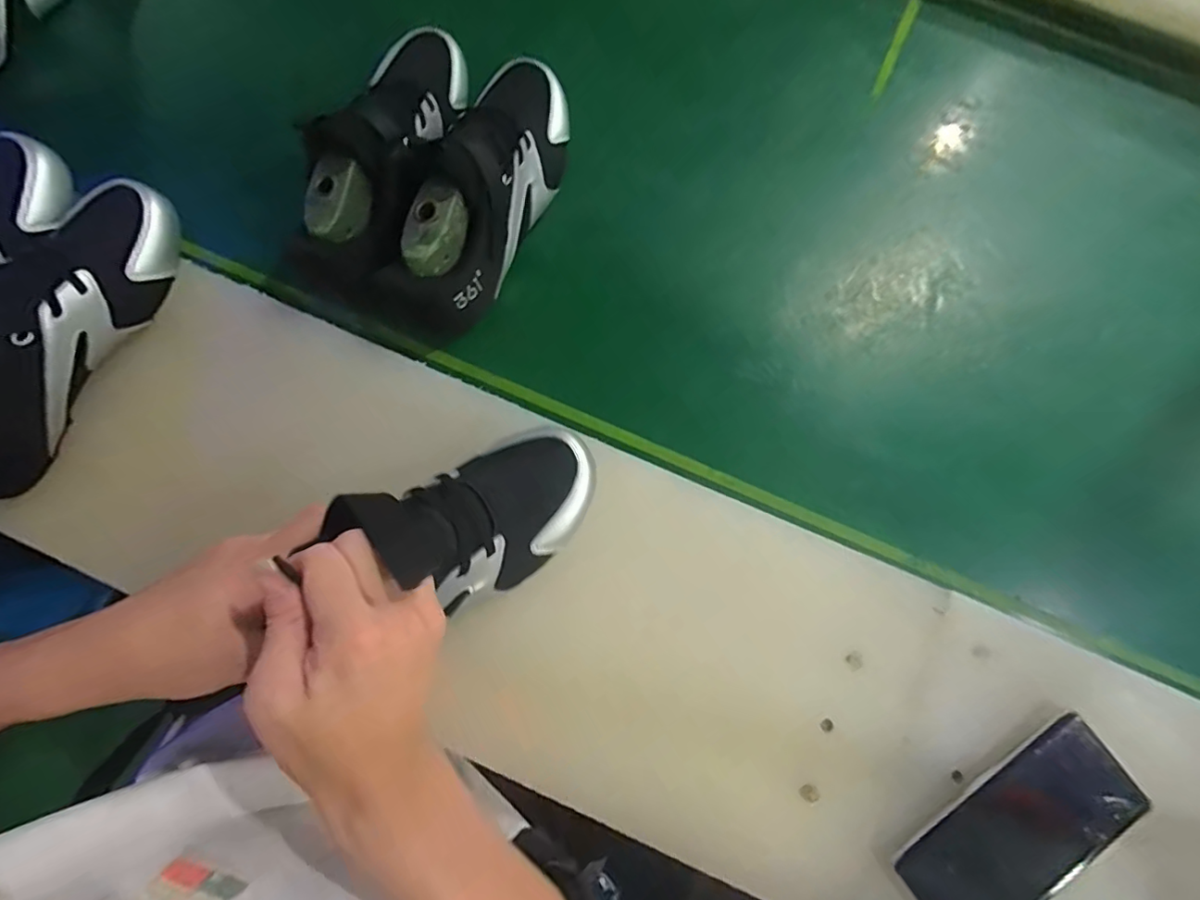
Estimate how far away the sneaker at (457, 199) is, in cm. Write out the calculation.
Edge pixels: (548, 67), (403, 326)
Physical span across the line of sight ≈ 24.6 cm
Span in the image = √((548 − 403)² + (326 − 67)²) = 297 px
Focal length ≈ 530 px
Distance from the camera = focal length × physical span / span in the image = 530 × 24.6 / 297 = 43.9 cm
